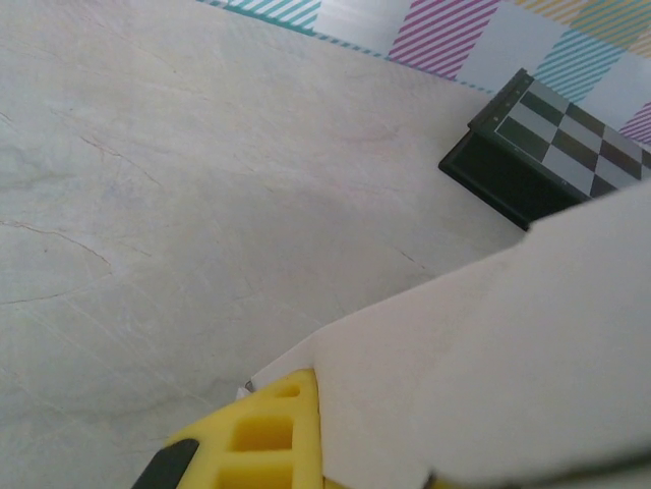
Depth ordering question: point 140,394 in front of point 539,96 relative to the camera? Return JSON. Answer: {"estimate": true}
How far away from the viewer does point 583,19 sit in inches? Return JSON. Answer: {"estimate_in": 17}
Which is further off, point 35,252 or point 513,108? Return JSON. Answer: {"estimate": "point 513,108"}
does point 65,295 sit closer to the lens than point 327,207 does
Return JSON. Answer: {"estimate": true}
